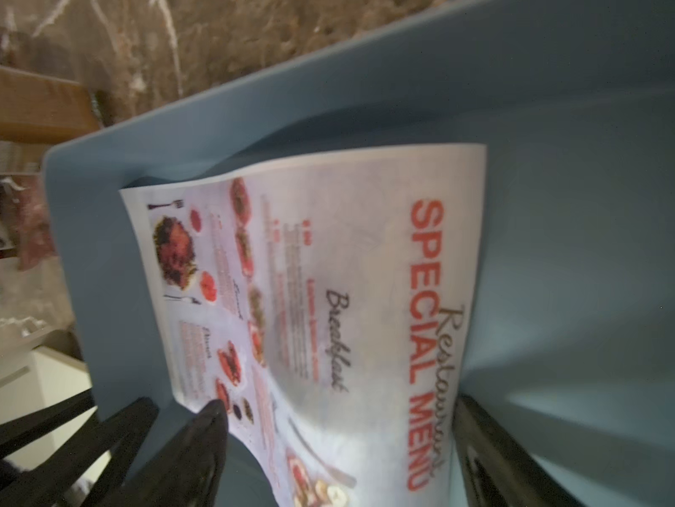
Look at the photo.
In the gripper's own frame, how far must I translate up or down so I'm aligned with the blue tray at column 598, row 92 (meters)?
up by 0.089
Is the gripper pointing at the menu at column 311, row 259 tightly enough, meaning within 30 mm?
No.
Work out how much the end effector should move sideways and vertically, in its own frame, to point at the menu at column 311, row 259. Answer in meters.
left by 0.009, then up by 0.047
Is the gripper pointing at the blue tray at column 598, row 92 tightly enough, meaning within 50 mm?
No.
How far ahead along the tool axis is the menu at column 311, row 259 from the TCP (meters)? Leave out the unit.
0.014
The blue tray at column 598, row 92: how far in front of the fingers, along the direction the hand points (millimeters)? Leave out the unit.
7
